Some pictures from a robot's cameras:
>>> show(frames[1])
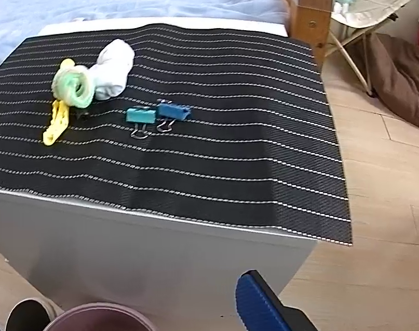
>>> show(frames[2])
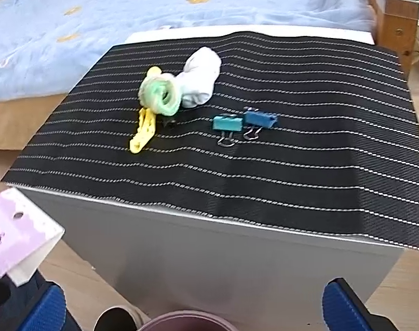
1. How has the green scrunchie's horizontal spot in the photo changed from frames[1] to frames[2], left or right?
right
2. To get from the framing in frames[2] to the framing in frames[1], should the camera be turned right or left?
right
